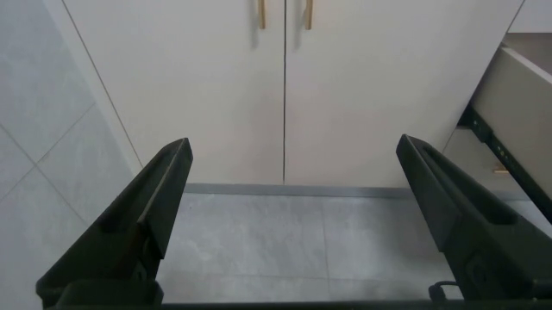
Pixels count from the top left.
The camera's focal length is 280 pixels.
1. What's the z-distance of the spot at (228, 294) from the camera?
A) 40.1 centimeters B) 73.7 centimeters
B)
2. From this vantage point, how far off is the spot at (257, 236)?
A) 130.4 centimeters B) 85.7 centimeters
B)
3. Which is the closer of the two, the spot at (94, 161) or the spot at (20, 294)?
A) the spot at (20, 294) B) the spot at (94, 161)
A)
